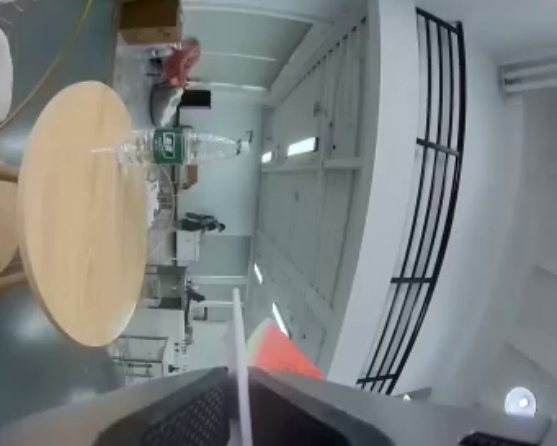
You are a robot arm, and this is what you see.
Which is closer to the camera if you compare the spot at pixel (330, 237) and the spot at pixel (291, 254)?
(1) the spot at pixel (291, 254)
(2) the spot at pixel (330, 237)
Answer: (2) the spot at pixel (330, 237)
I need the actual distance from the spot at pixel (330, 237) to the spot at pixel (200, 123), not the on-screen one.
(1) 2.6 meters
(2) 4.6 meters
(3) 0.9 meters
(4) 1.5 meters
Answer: (2) 4.6 meters
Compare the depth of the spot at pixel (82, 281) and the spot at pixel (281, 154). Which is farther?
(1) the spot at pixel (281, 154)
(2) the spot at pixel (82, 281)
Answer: (1) the spot at pixel (281, 154)
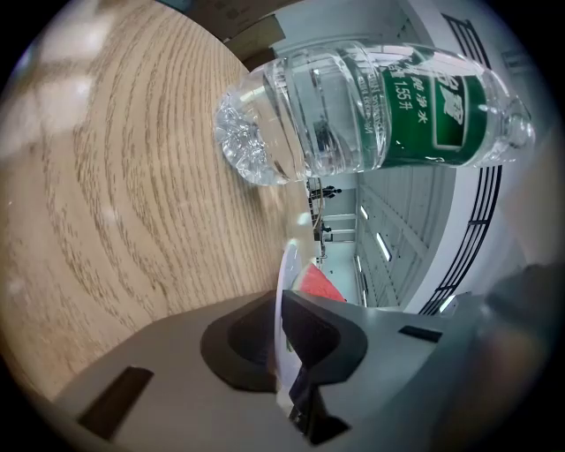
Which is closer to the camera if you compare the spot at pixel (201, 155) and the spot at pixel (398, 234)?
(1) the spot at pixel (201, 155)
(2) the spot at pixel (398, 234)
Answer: (1) the spot at pixel (201, 155)
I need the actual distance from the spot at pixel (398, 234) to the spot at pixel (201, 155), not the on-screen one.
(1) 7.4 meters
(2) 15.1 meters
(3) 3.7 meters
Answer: (3) 3.7 meters
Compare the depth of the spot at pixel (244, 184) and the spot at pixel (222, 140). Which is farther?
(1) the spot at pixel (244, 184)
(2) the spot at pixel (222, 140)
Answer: (1) the spot at pixel (244, 184)
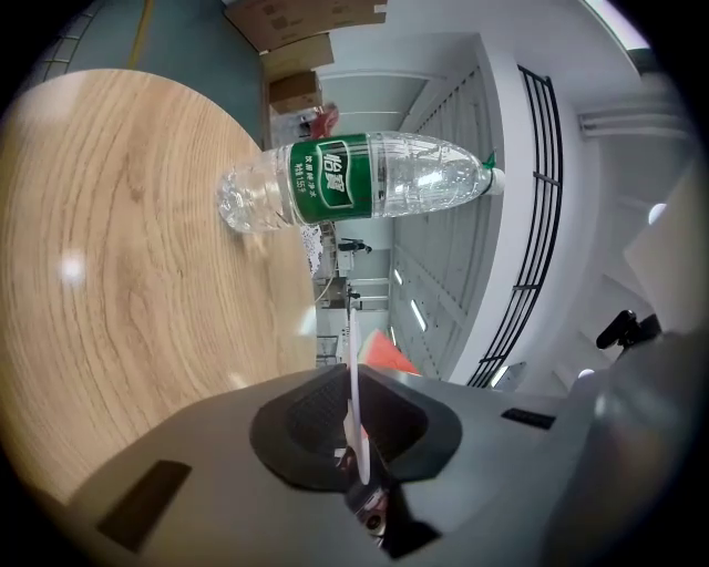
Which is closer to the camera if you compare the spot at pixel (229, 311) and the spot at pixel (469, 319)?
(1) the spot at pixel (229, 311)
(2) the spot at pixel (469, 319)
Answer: (1) the spot at pixel (229, 311)
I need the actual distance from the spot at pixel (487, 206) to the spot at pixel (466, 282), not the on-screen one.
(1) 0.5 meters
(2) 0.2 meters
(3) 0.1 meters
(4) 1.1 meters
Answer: (4) 1.1 meters
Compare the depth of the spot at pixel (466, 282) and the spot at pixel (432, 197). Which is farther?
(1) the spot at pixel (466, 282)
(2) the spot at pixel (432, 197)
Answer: (1) the spot at pixel (466, 282)
